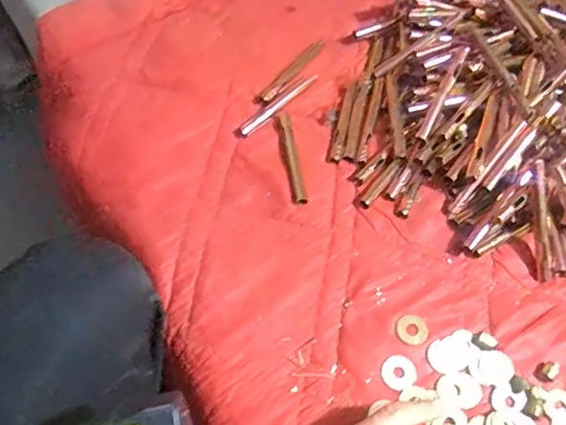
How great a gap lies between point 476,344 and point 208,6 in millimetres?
391

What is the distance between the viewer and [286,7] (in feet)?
1.70

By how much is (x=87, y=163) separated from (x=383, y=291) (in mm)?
255

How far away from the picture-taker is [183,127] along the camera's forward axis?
1.476ft

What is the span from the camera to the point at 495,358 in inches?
14.28

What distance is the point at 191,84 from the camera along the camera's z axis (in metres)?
0.48

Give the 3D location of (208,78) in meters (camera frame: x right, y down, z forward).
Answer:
(-0.066, -0.118, 0.478)

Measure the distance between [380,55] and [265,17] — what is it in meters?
0.12

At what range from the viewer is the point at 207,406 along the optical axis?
1.147ft

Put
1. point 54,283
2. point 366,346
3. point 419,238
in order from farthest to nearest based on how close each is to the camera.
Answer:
1. point 419,238
2. point 366,346
3. point 54,283

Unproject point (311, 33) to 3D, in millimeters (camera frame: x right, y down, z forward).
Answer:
(26, -167, 501)

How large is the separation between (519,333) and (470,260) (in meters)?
0.06

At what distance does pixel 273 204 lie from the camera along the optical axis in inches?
16.30

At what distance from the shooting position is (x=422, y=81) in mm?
457

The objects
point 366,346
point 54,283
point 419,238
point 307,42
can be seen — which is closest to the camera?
point 54,283

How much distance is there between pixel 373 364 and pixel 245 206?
0.15 m

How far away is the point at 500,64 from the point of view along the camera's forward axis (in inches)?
17.86

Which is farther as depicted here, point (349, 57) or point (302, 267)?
point (349, 57)

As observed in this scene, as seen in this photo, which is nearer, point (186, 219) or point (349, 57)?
point (186, 219)

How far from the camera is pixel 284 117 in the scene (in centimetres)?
45.1

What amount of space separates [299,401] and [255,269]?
0.311 feet

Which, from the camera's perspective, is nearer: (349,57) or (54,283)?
(54,283)

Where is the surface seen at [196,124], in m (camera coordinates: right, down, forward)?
(-0.073, -0.073, 0.451)
